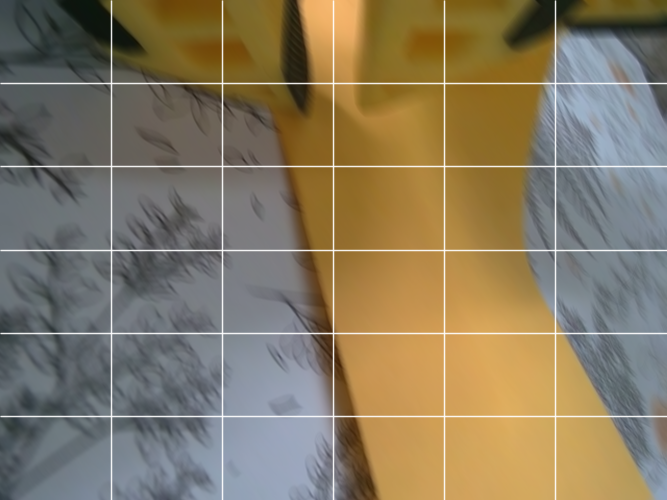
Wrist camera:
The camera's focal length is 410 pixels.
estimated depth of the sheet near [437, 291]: 10.1cm.
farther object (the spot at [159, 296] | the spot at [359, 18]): The spot at [359, 18].
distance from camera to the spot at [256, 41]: 6.0cm.
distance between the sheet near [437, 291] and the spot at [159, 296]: 6.6cm.
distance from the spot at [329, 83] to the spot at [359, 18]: 3.1cm.
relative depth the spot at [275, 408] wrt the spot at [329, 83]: -3.3cm.
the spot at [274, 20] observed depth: 6.3cm.
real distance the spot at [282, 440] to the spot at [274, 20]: 6.7cm.
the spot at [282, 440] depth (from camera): 6.6cm.
